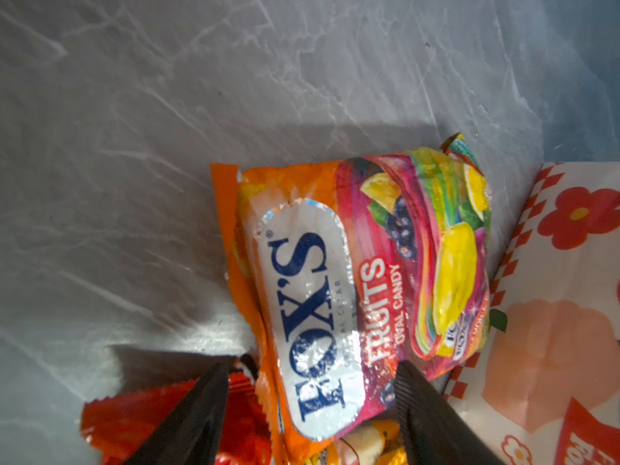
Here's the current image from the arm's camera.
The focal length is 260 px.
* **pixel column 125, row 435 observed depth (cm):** 8.9
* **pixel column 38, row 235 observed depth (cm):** 8.6
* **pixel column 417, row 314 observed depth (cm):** 11.9
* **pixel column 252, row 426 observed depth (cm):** 11.4
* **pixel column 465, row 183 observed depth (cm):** 12.3
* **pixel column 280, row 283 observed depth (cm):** 9.6
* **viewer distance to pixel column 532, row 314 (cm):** 16.5
